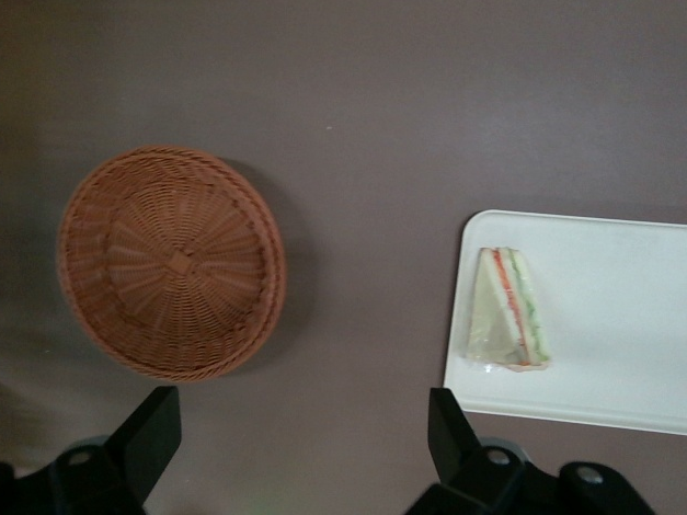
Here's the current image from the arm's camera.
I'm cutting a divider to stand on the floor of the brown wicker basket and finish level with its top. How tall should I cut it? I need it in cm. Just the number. 4
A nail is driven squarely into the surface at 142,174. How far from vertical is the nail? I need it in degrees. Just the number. 50
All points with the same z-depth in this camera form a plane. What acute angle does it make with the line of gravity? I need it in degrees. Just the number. 78
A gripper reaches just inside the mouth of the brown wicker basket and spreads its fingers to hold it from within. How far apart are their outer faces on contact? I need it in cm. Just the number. 27
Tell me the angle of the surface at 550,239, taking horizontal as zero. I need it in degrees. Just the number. 0
